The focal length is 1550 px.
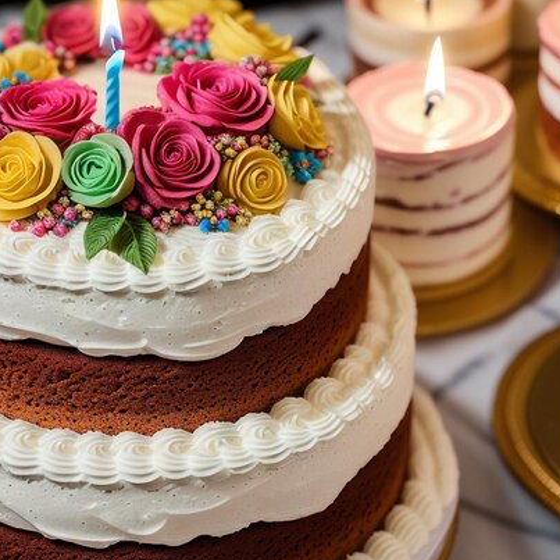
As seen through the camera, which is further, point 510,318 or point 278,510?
point 510,318

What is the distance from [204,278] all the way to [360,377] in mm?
284

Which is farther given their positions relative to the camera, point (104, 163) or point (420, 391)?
point (420, 391)

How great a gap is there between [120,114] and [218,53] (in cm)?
20

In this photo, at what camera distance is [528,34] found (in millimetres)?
3020

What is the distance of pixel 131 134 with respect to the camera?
167 cm

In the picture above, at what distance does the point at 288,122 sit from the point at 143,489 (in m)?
0.44

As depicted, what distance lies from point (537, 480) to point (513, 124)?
1.95ft

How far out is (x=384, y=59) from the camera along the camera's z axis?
272cm

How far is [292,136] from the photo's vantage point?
175cm

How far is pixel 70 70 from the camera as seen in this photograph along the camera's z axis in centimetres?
195

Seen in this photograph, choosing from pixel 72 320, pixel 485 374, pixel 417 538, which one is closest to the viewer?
pixel 72 320

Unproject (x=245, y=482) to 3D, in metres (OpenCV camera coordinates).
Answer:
(-0.04, 0.22, 1.68)

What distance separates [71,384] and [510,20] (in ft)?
5.25

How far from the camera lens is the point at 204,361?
165 centimetres

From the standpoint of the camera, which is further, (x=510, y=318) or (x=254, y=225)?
(x=510, y=318)

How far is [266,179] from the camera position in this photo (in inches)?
66.4

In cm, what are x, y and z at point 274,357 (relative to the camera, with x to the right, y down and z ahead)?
(-1, 9, 171)

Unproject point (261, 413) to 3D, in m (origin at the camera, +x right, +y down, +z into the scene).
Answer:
(-0.02, 0.15, 1.72)

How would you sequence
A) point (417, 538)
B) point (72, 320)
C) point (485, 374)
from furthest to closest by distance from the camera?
point (485, 374) > point (417, 538) > point (72, 320)

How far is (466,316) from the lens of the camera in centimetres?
247

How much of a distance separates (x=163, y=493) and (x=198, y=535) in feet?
0.26

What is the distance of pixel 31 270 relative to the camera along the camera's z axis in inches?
62.4
